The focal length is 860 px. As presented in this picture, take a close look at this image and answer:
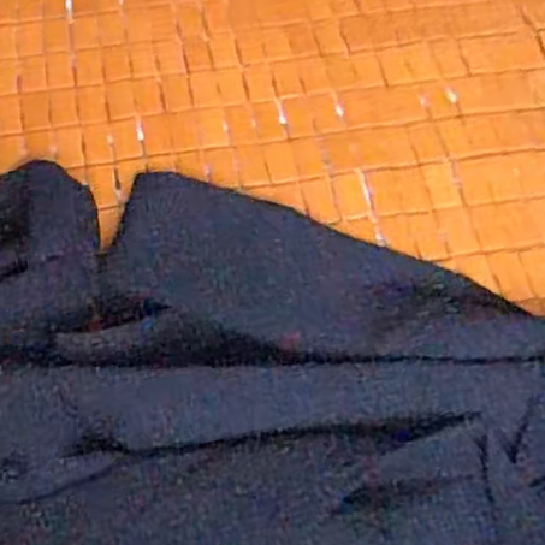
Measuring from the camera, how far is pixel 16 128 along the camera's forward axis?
0.582 metres

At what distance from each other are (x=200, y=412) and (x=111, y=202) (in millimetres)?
178

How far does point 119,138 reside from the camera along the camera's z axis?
583mm

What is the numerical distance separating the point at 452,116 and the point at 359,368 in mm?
235

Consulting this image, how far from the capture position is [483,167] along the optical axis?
0.599 m

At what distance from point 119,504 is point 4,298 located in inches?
4.76

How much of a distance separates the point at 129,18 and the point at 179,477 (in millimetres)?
363

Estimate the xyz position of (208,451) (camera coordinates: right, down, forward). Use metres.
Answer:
(-0.033, 0.088, 0.446)

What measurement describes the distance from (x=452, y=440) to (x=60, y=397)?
0.652ft

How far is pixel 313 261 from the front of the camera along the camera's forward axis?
1.702 feet

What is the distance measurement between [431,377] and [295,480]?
0.289ft

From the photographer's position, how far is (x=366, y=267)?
0.529 meters

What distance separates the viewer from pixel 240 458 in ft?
1.473

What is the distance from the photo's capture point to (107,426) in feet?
1.430

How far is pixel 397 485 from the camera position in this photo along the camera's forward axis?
1.503 ft

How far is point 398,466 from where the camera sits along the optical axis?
0.460 m

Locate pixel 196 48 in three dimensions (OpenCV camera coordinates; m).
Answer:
(-0.056, -0.168, 0.628)

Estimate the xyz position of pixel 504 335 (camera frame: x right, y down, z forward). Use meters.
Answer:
(0.123, 0.032, 0.493)
